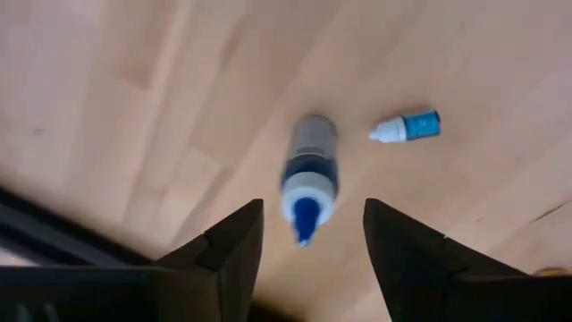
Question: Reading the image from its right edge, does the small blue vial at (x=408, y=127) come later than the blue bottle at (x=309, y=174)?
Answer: no

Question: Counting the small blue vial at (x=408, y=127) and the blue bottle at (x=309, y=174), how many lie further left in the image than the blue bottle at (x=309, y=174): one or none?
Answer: none

